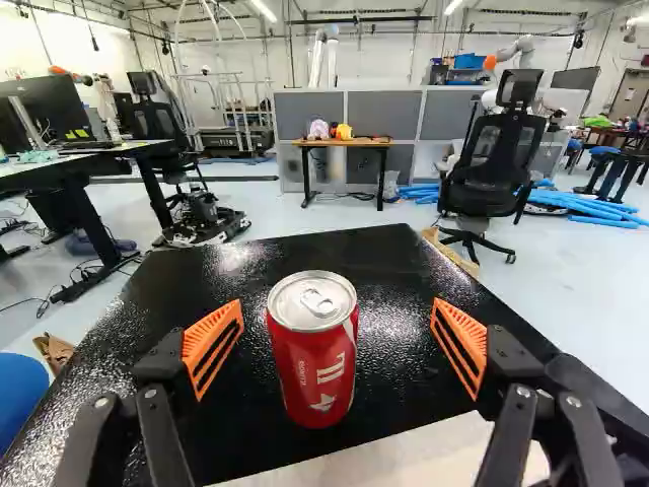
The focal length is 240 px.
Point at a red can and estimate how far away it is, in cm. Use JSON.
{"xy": [314, 350], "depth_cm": 13.4}
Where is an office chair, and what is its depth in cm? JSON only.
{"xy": [492, 163], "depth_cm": 153.1}
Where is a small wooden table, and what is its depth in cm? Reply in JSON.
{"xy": [344, 142], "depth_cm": 235.6}
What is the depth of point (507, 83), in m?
1.249
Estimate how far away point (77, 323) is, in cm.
134.8
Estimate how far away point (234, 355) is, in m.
0.230
